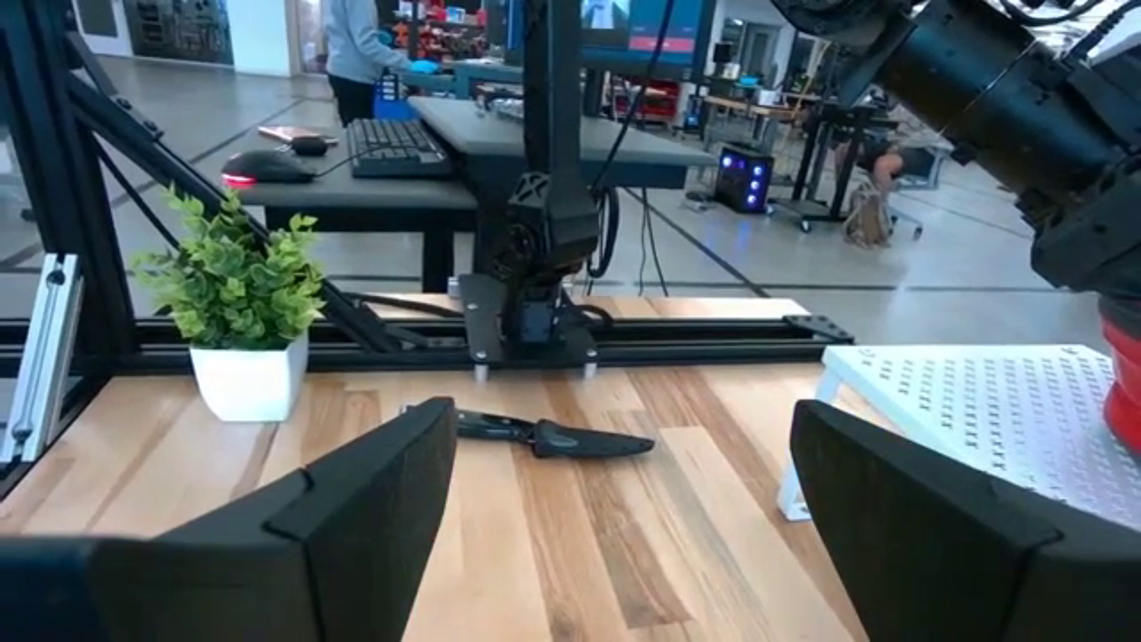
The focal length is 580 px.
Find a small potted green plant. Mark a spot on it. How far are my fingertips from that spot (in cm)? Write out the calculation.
Where the fingertips would meet: at (628, 423), depth ≈ 10.9 cm
Small potted green plant: at (236, 284), depth ≈ 39.4 cm
Ahead = object depth − fingertip depth = 39.4 − 10.9 = 28.5 cm
Right of the fingertips ≈ -23.9 cm
Down from the fingertips ≈ -4.6 cm
Distance = √(ahead² + right² + down²) = √(28.5² + (-23.9)² + (-4.6)²) = 37.5 cm
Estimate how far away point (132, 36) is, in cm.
439.6
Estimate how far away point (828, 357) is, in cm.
36.9
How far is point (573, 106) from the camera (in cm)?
48.9
